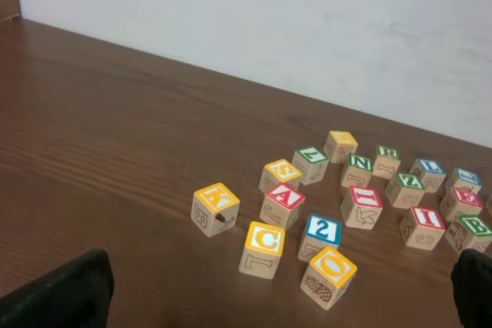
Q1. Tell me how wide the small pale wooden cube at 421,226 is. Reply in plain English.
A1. About 4.2 centimeters across.

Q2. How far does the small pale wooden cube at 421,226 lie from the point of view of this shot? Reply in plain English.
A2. That's 34.3 centimeters.

